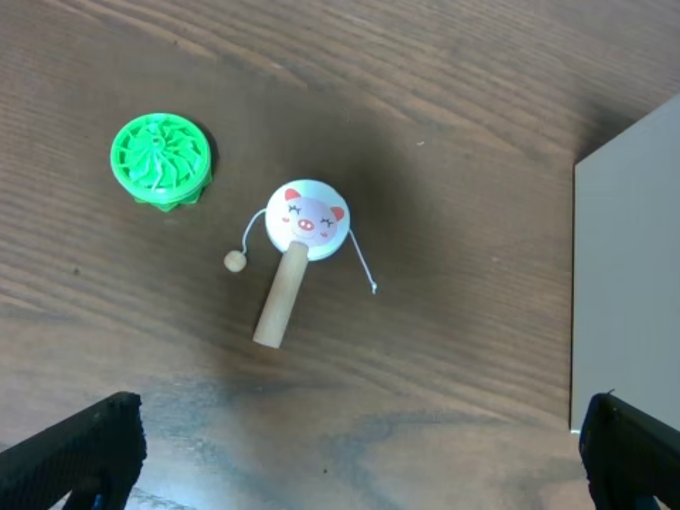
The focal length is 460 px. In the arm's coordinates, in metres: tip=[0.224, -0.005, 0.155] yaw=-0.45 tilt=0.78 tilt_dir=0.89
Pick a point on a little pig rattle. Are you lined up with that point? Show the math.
Little pig rattle: pixel (303, 218)
Where the gripper would land if lowered vertically: (287, 404)
Gap right in the image ≈ 0.003 m
Gap up in the image ≈ 0.104 m
Image right, in the arm's axes = (cos(yaw), sin(yaw)) = (cos(-0.45), sin(-0.45)) = (0.900, -0.435)
Image up, in the arm's axes = (-sin(yaw), cos(yaw)) = (0.435, 0.900)
Move = gap right × image right + gap up × image up = 0.003 × (0.900, -0.435) + 0.104 × (0.435, 0.900) = (0.048, 0.092) m
New position = tip + move = (0.224, -0.005) + (0.048, 0.092) = (0.272, 0.087) m
Distance to move = √(0.048² + 0.092²) = 0.104 m
Lined up (within 0.02 m)? 0.104 ≥ 0.02, so no
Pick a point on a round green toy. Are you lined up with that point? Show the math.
Round green toy: pixel (162, 157)
Where the gripper would land if lowered vertically: (287, 404)
Gap right in the image ≈ -0.075 m
Gap up in the image ≈ 0.126 m
Image right, in the arm's axes = (cos(yaw), sin(yaw)) = (cos(-0.45), sin(-0.45)) = (0.900, -0.435)
Image up, in the arm's axes = (-sin(yaw), cos(yaw)) = (0.435, 0.900)
Move = gap right × image right + gap up × image up = -0.075 × (0.900, -0.435) + 0.126 × (0.435, 0.900) = (-0.013, 0.146) m
New position = tip + move = (0.224, -0.005) + (-0.013, 0.146) = (0.211, 0.141) m
Distance to move = √((-0.013)² + 0.146²) = 0.147 m
Lined up (within 0.02 m)? 0.147 ≥ 0.02, so no
